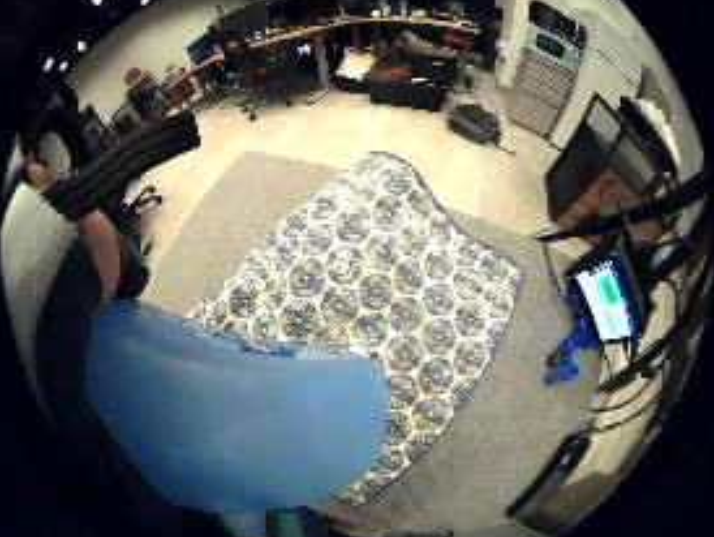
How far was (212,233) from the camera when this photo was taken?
273 mm

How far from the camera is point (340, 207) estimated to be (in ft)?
0.649

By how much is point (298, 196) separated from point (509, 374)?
36.9 cm

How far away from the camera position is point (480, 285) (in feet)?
0.689

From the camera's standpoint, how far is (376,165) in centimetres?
20.2

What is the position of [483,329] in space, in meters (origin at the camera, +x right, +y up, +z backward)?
(0.140, -0.072, -0.194)

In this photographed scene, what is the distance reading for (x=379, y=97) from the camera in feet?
3.772

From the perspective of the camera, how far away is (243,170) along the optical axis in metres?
0.320

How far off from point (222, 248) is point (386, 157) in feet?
0.872

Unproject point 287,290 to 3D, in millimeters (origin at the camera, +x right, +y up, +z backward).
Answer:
(-69, -23, -191)

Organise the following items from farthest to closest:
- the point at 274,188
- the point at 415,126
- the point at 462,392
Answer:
the point at 415,126, the point at 274,188, the point at 462,392

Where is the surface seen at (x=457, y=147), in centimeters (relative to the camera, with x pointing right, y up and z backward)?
(62.8, 73.3, -98.7)

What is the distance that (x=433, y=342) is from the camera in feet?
0.636

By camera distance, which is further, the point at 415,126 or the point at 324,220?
the point at 415,126

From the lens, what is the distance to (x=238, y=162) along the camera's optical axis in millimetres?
333

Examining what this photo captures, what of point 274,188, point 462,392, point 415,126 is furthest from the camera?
point 415,126

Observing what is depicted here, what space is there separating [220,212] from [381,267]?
29.1cm

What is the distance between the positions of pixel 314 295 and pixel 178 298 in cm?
24.3

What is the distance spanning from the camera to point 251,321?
0.193 m

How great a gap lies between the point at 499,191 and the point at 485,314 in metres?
1.024

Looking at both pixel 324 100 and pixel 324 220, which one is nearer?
pixel 324 220

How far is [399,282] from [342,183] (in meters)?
0.127
